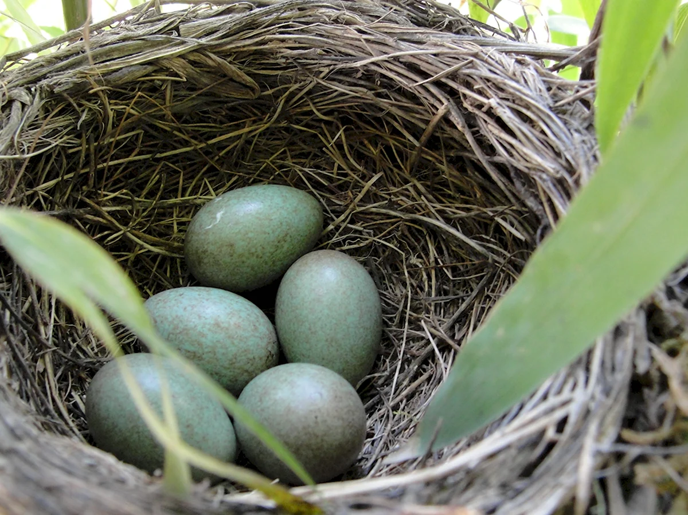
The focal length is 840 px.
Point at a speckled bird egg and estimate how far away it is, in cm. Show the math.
Position in the image: (133, 429)
Opposite edges: (86, 394), (234, 436)
Apparent size = √((234 - 86)² + (436 - 394)²) = 154 px
True size ≈ 2.8 cm
Depth = focal length × true size / apparent size = 840 × 2.8 / 154 = 15.3 cm
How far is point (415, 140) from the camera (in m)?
0.182
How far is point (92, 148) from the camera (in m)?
0.182
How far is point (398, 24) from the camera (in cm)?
17.9
